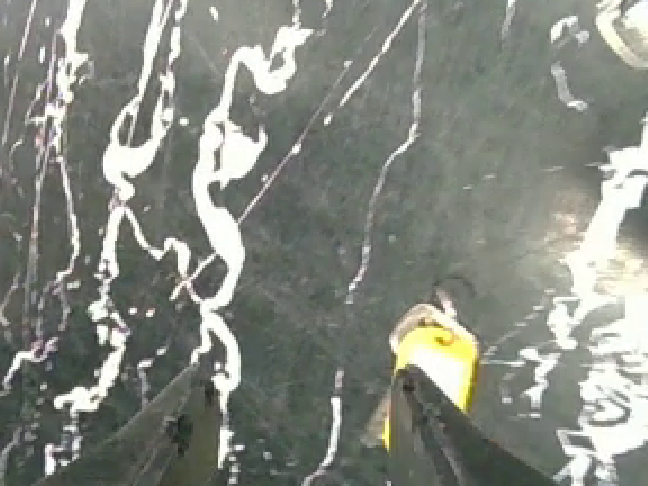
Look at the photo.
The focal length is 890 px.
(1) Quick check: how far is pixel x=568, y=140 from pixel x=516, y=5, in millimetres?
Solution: 37
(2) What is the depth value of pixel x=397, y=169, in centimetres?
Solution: 25.3
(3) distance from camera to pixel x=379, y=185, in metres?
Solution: 0.257
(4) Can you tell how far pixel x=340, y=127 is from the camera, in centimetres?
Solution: 25.9
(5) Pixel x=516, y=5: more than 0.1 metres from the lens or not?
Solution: Yes
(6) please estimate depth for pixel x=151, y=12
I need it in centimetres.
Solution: 28.6
